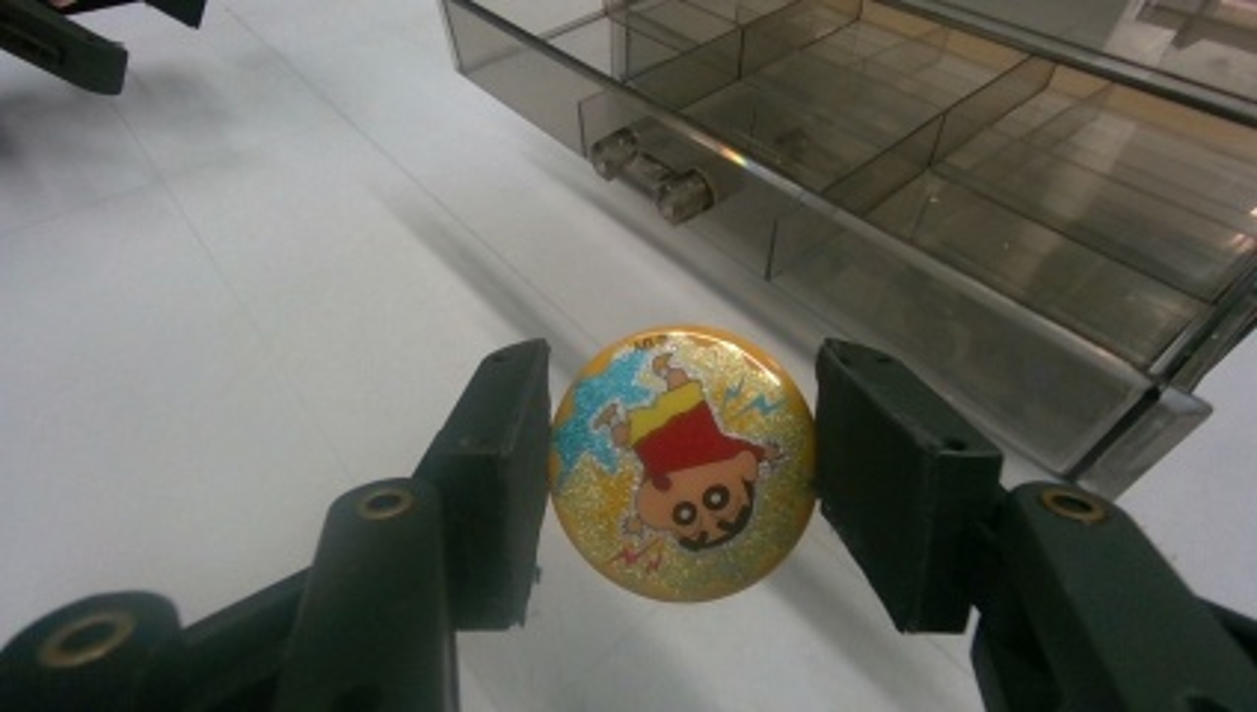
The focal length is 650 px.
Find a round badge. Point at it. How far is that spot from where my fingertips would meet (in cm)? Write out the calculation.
Where the fingertips would meet: at (678, 393), depth ≈ 11.2 cm
Round badge: at (683, 496), depth ≈ 8.4 cm
Ahead = object depth - fingertip depth = 8.4 - 11.2 = -2.8 cm
Right of the fingertips ≈ -0.2 cm
Down from the fingertips ≈ 1.2 cm
Straight-line distance = √(ahead² + right² + down²) = √((-2.8)² + (-0.2)² + 1.2²) = 3.1 cm
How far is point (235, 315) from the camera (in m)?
0.24
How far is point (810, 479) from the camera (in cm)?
9.0
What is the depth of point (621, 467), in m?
0.09
